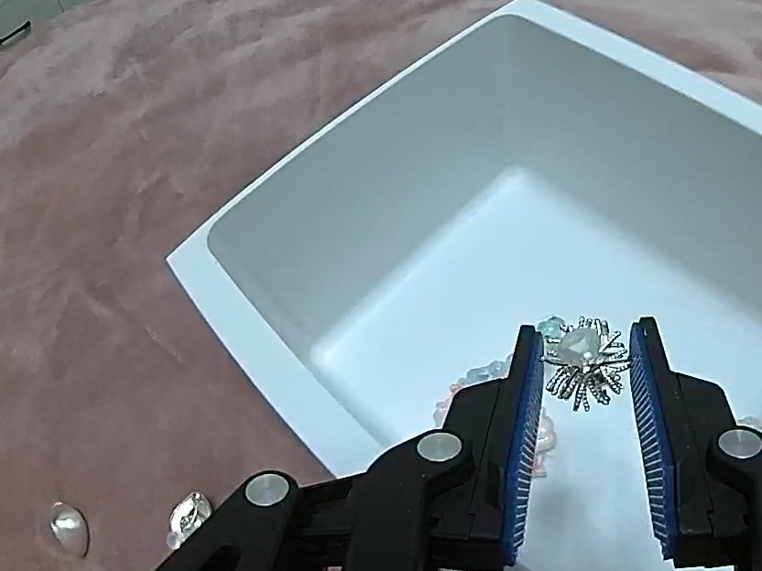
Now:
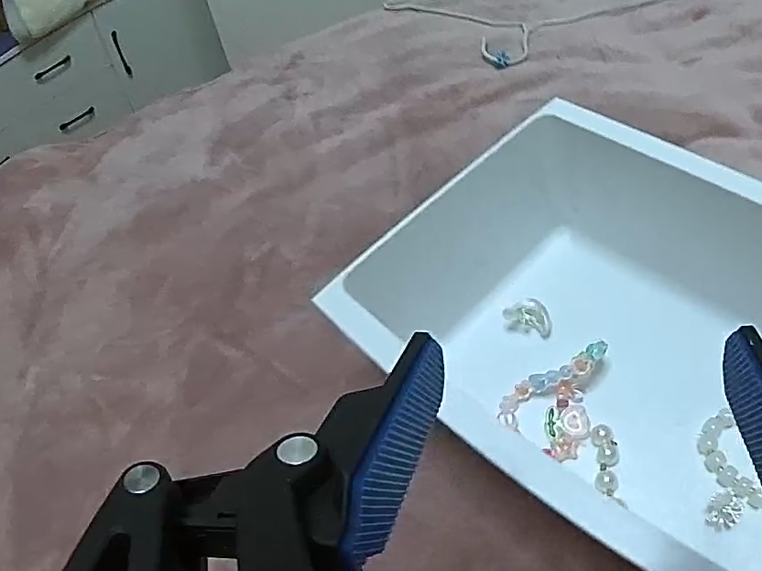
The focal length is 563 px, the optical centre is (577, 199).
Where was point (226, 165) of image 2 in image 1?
[127, 76]
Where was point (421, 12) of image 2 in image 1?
out of view
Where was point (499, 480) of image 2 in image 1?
hidden
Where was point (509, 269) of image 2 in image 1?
[444, 216]
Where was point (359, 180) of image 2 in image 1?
[271, 96]
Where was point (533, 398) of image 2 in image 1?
hidden
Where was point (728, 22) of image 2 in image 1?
out of view
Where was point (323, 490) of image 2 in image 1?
on the gripper
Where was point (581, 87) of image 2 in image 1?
out of view
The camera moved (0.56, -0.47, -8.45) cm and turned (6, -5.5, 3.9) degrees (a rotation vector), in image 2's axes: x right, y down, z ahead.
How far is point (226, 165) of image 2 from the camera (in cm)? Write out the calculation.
Same point in image 1: (127, 76)
Lens distortion: too large to triangulate
Estimated depth ≈ 44.7 cm
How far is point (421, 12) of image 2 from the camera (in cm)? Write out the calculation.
Same point in image 1: out of view, so can't triangulate
Estimated depth ≈ 64.1 cm
